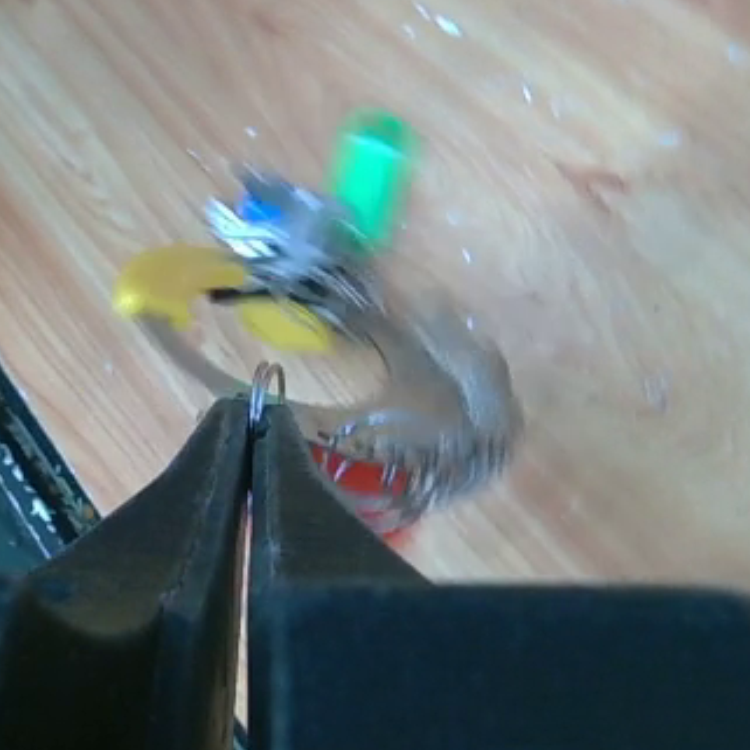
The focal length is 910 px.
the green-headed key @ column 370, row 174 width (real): 0.03 metres
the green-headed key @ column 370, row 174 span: 0.04 metres
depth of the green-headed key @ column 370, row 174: 0.30 metres
